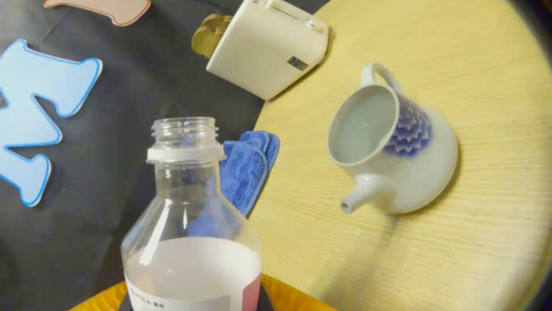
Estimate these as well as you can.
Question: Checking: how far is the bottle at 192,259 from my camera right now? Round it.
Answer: 7 cm

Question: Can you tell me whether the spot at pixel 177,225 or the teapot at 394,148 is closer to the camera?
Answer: the spot at pixel 177,225

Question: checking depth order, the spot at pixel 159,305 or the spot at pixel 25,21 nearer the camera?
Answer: the spot at pixel 159,305

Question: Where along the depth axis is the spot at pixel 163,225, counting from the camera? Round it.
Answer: 7 cm

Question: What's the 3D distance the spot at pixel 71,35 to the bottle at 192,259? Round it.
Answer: 59 cm

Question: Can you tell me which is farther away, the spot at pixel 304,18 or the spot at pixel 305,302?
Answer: the spot at pixel 304,18

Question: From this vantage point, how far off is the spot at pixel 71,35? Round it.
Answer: 36 cm

